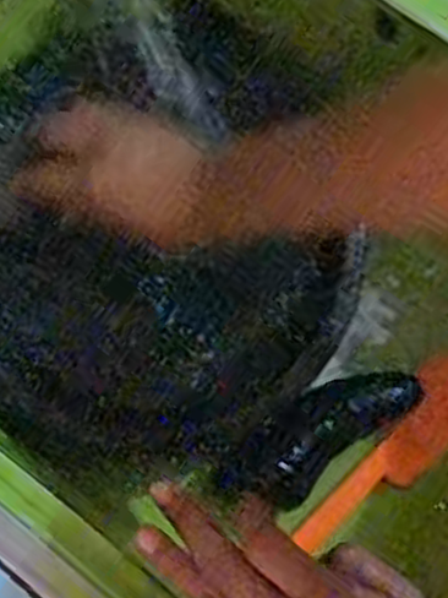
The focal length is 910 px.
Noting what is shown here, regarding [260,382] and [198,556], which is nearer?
[198,556]

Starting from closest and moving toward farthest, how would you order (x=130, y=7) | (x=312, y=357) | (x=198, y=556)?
(x=198, y=556) → (x=130, y=7) → (x=312, y=357)

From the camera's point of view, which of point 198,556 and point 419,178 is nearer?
point 198,556

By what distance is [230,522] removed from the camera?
0.424 m

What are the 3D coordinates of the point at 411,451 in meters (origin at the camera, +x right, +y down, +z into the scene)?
(0.119, 0.096, 0.602)

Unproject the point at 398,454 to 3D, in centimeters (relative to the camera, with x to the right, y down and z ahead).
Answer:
(11.0, 9.8, 60.2)

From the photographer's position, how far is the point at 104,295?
585 mm

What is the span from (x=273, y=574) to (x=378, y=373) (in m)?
0.217

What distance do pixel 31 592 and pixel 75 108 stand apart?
0.291 metres

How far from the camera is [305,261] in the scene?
23.78 inches

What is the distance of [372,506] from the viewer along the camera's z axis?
59.4cm

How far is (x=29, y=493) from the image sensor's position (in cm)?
44.2

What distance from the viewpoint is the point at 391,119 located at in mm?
578

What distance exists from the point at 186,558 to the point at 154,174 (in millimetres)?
257

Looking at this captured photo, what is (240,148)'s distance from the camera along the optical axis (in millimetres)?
587

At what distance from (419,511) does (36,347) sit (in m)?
0.261

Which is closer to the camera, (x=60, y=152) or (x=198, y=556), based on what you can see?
(x=198, y=556)

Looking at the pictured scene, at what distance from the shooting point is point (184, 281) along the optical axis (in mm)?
597

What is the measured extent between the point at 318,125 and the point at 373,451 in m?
0.211

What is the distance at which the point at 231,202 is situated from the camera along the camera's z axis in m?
0.595

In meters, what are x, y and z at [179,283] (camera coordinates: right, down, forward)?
(-0.029, -0.010, 0.597)

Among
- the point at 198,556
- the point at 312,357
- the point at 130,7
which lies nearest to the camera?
the point at 198,556

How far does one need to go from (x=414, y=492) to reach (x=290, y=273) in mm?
157
